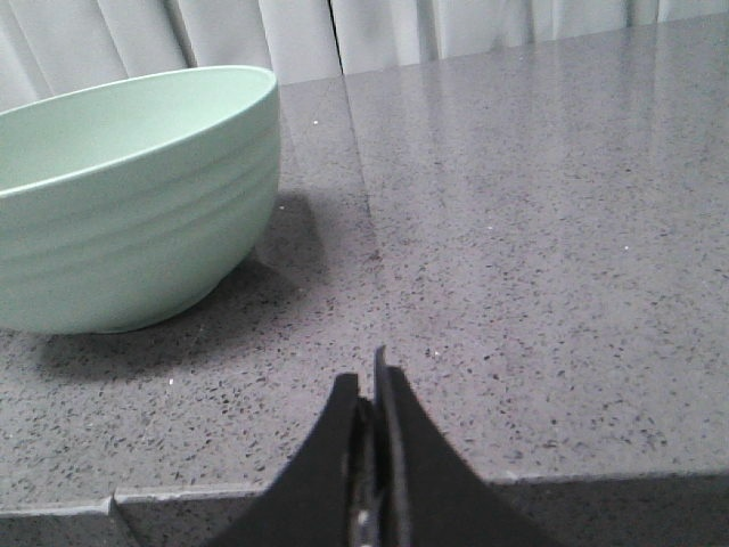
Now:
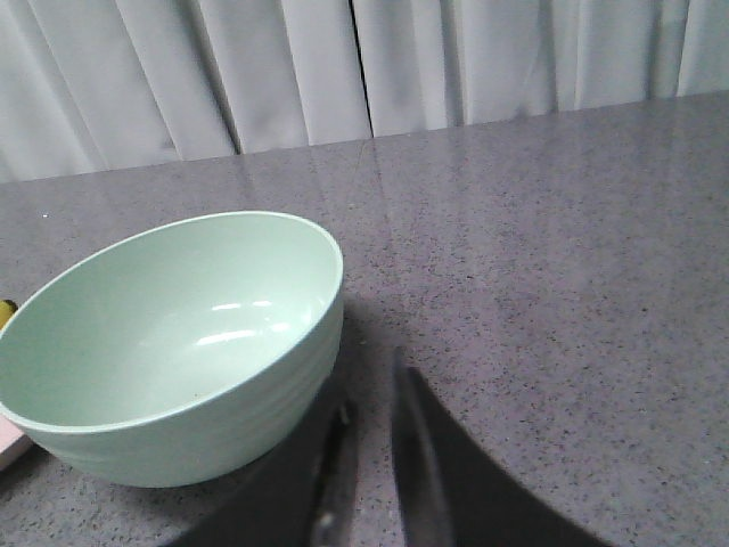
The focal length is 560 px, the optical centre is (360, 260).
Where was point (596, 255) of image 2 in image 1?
[575, 137]
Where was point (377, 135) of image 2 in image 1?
[348, 73]
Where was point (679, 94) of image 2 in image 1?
[660, 20]
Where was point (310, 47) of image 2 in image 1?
out of view
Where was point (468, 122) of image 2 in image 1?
[442, 57]
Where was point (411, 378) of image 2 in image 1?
on the gripper
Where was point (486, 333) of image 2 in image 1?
[453, 203]
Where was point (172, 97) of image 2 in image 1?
[129, 33]
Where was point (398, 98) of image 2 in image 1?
[368, 31]
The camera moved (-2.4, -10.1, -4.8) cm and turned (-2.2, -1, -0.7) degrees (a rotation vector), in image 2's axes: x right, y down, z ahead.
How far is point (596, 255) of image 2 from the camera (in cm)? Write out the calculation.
Same point in image 1: (575, 137)
Lens distortion: small
With the camera's turn undone = (575, 137) rotated by (2.2, 1, 0.7) degrees = (590, 116)
Shift in y = 116 - 255 = -139 px
Pixels from centre = 116 - 260 = -144 px
Depth = (focal length × move down - pixels from centre × move ahead) / shift = (560 × (-10.1) - (-144) × (-4.8)) / (-139) = (-5656 - 691.2) / (-139) = -6347.2 / (-139) = 45.7 cm
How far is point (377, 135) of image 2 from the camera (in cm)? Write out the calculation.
Same point in image 1: (348, 73)
Lens distortion: small
With the camera's turn undone = (348, 73) rotated by (2.2, 1, 0.7) degrees = (360, 49)
Shift in y = 49 - 135 = -86 px
Pixels from centre = 49 - 260 = -211 px
Depth = (focal length × move down - pixels from centre × move ahead) / shift = (560 × (-10.1) - (-211) × (-4.8)) / (-86) = (-5656 - 1012.8) / (-86) = -6668.8 / (-86) = 77.5 cm
